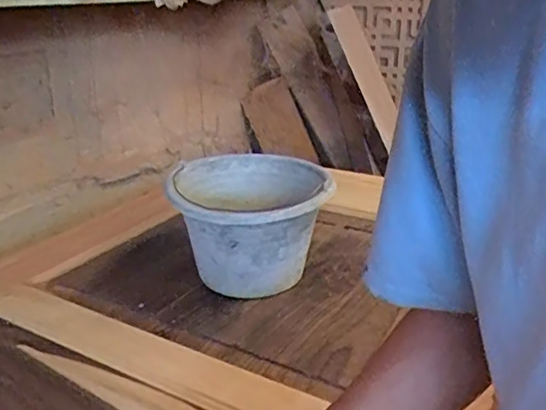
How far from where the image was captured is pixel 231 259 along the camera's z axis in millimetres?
791

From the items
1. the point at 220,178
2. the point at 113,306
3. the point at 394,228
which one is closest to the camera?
the point at 394,228

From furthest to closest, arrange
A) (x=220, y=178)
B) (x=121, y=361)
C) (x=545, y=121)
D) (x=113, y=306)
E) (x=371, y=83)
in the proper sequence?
(x=371, y=83)
(x=220, y=178)
(x=113, y=306)
(x=121, y=361)
(x=545, y=121)

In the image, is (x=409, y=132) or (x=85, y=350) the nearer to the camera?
(x=409, y=132)

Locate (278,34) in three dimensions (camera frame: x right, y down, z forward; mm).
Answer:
(20, -598, 1964)

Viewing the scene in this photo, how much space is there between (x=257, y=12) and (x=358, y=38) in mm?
367

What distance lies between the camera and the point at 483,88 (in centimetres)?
28.4

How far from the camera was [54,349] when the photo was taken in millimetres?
734

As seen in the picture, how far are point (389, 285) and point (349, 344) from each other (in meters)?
0.331

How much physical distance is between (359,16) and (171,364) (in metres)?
1.471

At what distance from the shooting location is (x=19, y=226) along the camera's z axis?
1.256 meters

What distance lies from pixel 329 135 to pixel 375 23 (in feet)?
1.295

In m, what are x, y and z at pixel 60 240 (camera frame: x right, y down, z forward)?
(-0.404, 0.068, 1.066)

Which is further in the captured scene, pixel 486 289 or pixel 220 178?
pixel 220 178

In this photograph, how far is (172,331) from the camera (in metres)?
0.772

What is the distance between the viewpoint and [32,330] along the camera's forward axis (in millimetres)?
782

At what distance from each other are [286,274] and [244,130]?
1.261 metres

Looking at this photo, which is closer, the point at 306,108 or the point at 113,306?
the point at 113,306

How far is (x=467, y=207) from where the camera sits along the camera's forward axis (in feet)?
1.065

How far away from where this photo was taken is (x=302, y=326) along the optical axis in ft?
2.517

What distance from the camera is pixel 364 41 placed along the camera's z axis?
183.3cm

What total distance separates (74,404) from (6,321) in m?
0.255

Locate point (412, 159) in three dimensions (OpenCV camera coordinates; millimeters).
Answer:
(91, -30, 364)
